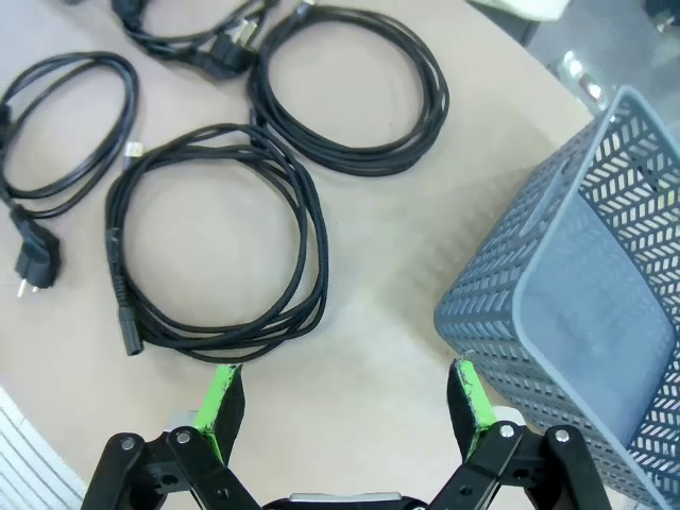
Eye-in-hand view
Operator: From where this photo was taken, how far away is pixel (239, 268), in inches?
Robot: Roughly 11 in.
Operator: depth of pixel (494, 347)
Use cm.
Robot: Around 20 cm.
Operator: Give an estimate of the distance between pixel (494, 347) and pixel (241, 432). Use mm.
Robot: They're about 180 mm apart.
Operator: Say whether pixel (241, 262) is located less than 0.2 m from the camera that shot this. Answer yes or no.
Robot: no
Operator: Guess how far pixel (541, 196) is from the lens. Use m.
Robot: Close to 0.23 m.
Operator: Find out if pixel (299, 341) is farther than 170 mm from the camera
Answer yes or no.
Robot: yes
